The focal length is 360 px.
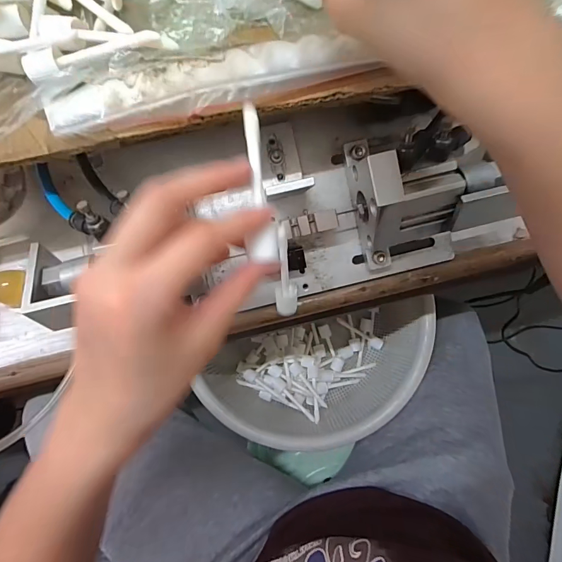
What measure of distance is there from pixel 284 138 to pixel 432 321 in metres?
0.34

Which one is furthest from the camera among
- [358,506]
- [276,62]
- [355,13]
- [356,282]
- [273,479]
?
[273,479]

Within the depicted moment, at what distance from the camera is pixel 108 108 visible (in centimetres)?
21.8

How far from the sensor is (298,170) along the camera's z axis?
1.004ft

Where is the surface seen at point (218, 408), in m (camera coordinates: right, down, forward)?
(-0.083, 0.170, 0.491)

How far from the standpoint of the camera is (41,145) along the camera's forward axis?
0.753 feet

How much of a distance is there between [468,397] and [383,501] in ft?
0.58

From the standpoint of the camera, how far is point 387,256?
0.31 meters

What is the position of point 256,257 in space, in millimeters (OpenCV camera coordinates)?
(-13, -13, 189)

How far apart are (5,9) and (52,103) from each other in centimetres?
6.2

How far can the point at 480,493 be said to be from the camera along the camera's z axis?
1.321 ft

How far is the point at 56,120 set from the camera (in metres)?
0.22

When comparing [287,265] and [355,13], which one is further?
[287,265]

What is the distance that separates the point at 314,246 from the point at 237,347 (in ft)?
1.05

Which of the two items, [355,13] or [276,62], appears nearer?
[355,13]

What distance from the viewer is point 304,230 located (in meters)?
0.29

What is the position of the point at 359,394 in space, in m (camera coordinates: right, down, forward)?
(0.124, 0.175, 0.566)

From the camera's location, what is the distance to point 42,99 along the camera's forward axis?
0.22m

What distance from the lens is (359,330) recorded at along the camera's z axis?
1.982ft

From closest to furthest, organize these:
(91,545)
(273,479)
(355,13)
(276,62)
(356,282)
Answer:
(355,13) < (276,62) < (91,545) < (356,282) < (273,479)

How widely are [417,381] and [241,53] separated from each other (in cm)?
44.3

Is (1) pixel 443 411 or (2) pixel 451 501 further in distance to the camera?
(1) pixel 443 411

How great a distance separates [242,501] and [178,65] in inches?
16.87
